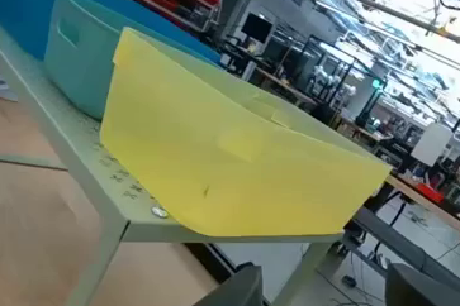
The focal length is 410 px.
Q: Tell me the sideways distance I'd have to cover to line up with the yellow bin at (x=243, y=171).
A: Left: 1 inch
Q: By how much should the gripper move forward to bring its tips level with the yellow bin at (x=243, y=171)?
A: Around 4 inches
